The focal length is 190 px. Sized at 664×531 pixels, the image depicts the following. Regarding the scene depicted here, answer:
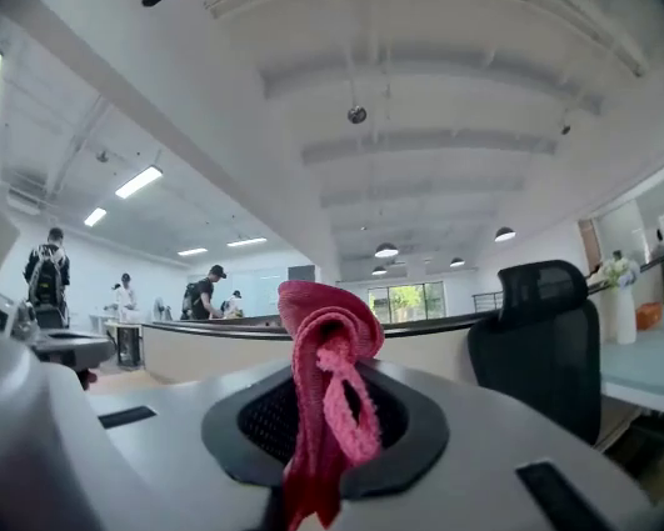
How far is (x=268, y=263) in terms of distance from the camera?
552.2 cm

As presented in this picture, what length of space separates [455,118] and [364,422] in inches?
147.05

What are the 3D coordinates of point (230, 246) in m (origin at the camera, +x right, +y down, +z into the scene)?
(-3.192, -0.591, 5.522)

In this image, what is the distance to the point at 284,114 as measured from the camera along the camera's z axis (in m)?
2.165

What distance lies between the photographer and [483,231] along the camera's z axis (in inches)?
204.38

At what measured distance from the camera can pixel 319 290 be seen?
0.351 ft

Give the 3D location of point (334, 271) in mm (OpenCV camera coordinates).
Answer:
(83, 208, 6275)

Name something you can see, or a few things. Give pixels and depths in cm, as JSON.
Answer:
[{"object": "pink cloth", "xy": [326, 324], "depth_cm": 9.6}]

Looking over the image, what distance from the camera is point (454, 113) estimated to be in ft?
6.912

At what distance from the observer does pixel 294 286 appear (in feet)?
0.363

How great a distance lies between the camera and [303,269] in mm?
5290

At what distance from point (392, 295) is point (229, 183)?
18.343 feet

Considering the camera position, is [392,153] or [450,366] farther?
[392,153]

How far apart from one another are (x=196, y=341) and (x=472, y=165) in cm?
482.2

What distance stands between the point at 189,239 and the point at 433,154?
6829 mm

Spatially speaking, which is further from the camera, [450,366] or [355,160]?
[355,160]

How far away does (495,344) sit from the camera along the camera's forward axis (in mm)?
403

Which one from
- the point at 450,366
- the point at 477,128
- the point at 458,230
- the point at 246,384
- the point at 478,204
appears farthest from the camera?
the point at 458,230
